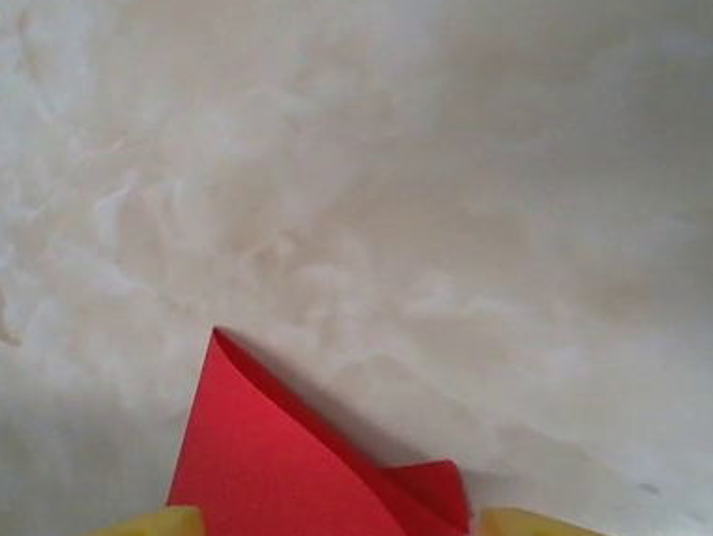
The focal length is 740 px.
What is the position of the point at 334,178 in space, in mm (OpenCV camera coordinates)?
(-5, -19, 158)

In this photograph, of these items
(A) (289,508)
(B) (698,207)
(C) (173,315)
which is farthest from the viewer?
(C) (173,315)

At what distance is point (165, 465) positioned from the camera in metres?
0.217

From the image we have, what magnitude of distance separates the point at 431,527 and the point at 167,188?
107mm

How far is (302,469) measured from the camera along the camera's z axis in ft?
0.554

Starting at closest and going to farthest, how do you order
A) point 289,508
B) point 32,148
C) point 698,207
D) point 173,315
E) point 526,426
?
point 698,207, point 526,426, point 289,508, point 173,315, point 32,148

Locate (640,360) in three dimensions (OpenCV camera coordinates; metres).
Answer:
(0.048, 0.016, 0.125)

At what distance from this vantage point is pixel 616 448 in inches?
5.14

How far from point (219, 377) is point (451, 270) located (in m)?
0.072

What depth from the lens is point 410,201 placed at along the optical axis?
0.147 metres

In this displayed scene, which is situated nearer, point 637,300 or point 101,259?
point 637,300

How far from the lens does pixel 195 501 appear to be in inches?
7.66

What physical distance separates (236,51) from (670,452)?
12.2cm

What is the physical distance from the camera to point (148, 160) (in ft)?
0.640

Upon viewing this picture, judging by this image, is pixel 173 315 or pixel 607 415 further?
pixel 173 315

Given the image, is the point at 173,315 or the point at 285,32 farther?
the point at 173,315

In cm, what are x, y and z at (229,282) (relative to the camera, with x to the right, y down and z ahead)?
(-3.2, 0.3, 18.4)

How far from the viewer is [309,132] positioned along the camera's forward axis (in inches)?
6.27

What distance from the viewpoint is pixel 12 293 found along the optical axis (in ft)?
0.840

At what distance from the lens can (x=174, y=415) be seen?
0.688 feet

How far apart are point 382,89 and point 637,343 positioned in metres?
0.067

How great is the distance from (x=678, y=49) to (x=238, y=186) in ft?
0.331
